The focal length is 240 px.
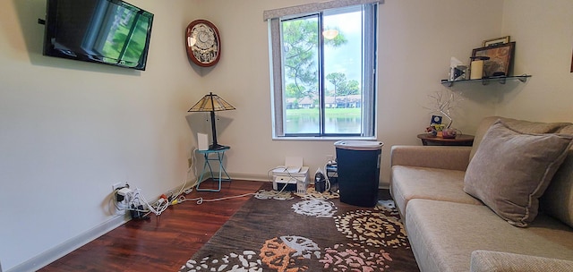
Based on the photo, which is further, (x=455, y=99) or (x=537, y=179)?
(x=455, y=99)

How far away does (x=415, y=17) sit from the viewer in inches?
98.0

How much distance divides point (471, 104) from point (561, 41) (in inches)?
36.5

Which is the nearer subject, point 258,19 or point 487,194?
point 487,194

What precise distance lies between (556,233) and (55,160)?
2871 mm

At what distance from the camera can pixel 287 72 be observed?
309 centimetres

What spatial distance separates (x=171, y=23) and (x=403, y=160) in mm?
2834

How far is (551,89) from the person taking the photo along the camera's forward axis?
1.66m

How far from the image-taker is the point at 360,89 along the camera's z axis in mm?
2877

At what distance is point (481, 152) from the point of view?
4.71 ft

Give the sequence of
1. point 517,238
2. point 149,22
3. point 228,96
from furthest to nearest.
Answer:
1. point 228,96
2. point 149,22
3. point 517,238

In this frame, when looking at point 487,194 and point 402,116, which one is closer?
point 487,194

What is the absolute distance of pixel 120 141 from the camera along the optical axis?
213cm

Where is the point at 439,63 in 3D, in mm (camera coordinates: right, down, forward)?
(1586, -749, 2479)

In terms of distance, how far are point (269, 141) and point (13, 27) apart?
232 centimetres

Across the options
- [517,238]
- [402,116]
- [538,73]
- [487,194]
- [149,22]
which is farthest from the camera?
[402,116]

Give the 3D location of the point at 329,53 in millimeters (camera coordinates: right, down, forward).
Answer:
(522, -1016, 2926)

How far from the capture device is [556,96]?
162 cm

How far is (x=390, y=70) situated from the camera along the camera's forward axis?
8.57 ft

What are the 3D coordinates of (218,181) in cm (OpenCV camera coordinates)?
(-91, 61, 321)

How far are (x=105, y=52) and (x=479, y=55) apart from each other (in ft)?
11.0

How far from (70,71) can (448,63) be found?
3332 mm

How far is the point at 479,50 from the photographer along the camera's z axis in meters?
2.32
